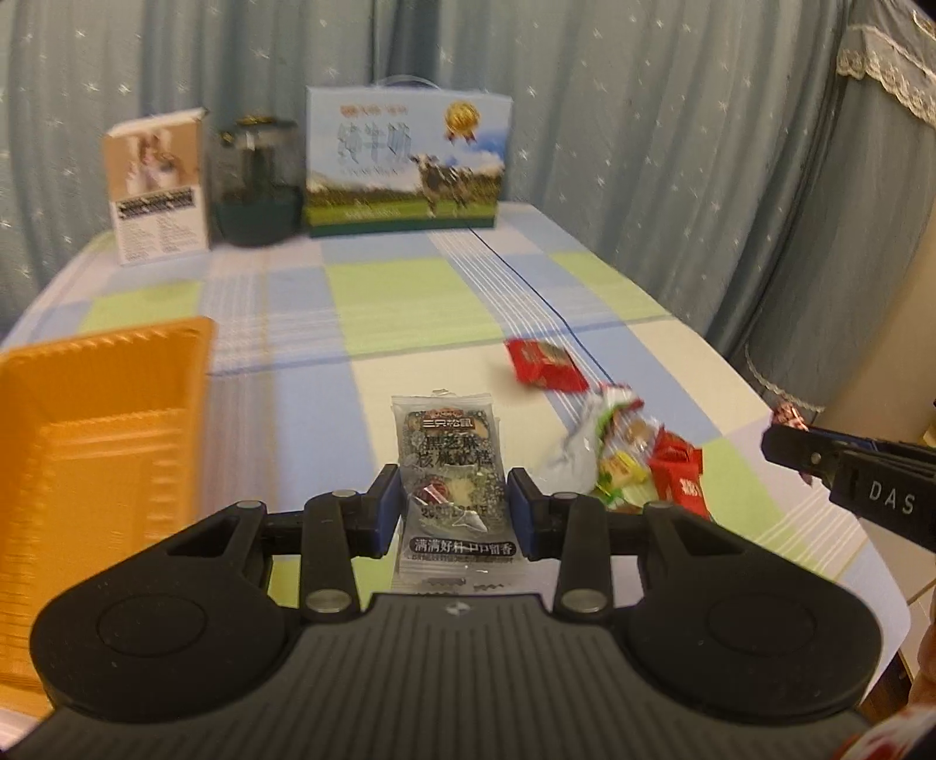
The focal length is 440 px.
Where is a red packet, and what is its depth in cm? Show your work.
Pixel: (544, 365)
Opposite edges: (543, 388), (550, 344)
Span in the image = √((550 − 543)² + (388 − 344)²) = 45 px
Actual span ≈ 3.7 cm
Depth = focal length × actual span ÷ span in the image = 440 × 3.7 ÷ 45 = 36.2 cm
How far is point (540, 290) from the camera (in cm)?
49.7
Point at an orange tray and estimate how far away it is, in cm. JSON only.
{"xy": [102, 415], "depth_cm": 26.4}
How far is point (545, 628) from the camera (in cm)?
5.4
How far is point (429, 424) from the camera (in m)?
0.161
